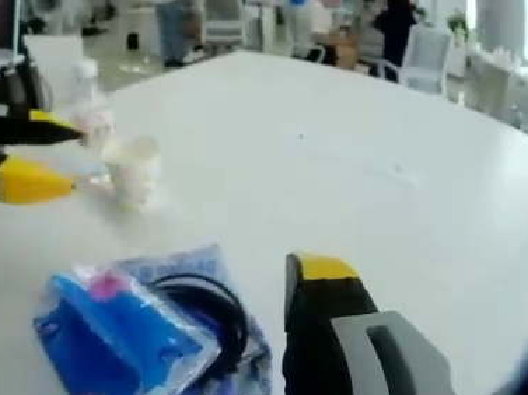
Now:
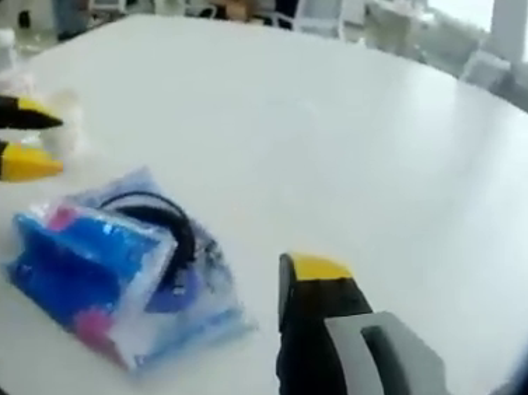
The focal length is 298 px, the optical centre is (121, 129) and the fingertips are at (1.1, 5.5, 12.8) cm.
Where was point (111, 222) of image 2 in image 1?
[148, 301]
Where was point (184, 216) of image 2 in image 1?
[240, 308]
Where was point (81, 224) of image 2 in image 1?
[122, 299]
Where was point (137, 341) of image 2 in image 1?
out of view
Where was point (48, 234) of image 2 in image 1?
[77, 302]
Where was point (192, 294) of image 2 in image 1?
out of view
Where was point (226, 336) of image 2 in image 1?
out of view
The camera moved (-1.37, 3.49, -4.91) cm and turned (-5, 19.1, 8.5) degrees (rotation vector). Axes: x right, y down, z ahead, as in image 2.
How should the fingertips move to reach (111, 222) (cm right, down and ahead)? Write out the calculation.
Match in image 1: (148, 301)
Lens distortion: too large to triangulate
Depth ≈ 25.9 cm
Right of the camera ≈ -0.9 cm
Down from the camera ≈ 8.4 cm
Offset = (right, down, depth) − fingertips = (-0.9, 8.4, 25.9) − (1.1, 5.5, 12.8) = (-2.0, 2.9, 13.1) cm
Between the fingers? no
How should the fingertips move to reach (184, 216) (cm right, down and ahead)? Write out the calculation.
Match in image 1: (240, 308)
Lens distortion: too large to triangulate
Depth ≈ 27.5 cm
Right of the camera ≈ 6.0 cm
Down from the camera ≈ 8.4 cm
Offset = (right, down, depth) − fingertips = (6.0, 8.4, 27.5) − (1.1, 5.5, 12.8) = (4.9, 2.9, 14.7) cm
Between the fingers? no
